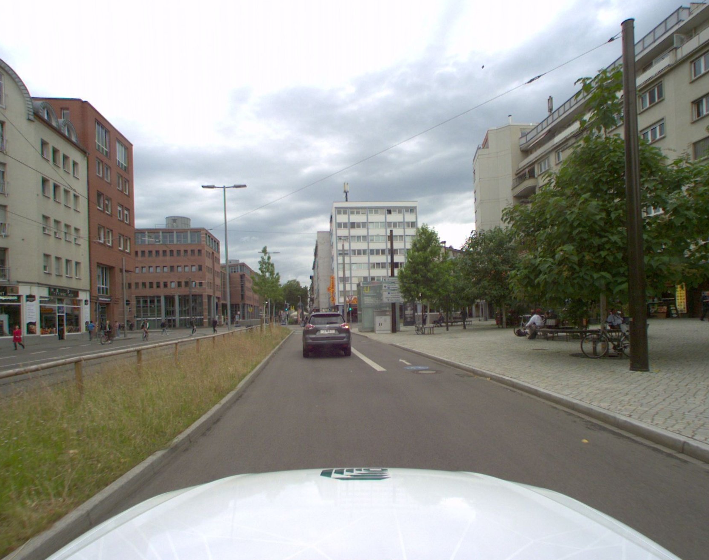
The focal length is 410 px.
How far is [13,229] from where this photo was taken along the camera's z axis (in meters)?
29.2

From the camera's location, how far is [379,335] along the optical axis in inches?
1213

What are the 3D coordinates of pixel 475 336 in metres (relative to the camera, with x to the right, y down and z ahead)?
(7.23, 3.39, 24.47)

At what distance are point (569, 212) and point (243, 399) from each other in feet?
32.9

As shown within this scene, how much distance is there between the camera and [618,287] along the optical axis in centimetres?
1027

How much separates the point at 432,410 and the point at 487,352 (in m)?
8.64

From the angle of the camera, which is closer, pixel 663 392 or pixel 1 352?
pixel 663 392

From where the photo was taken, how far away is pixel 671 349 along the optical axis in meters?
13.1

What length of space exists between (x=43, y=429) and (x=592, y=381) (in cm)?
909

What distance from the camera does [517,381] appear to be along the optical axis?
8.22 metres

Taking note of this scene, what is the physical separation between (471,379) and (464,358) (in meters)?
3.55

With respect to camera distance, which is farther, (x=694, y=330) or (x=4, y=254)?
(x=4, y=254)

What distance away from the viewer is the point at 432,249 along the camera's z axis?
29.5m

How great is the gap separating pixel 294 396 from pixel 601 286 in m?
8.43

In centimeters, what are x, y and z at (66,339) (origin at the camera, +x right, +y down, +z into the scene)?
(-2411, 491, 3389)

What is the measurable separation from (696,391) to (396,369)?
6420 mm

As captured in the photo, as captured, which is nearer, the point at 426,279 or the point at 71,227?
the point at 426,279

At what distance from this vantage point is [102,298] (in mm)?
40829

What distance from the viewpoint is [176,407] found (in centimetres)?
568

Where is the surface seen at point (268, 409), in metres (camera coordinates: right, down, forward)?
(-1.43, 2.16, 6.75)

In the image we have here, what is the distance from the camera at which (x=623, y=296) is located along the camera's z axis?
1012cm

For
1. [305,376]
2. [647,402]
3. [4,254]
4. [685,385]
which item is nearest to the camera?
[647,402]

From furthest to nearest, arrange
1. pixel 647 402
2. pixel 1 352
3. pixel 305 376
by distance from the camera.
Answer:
pixel 1 352, pixel 305 376, pixel 647 402
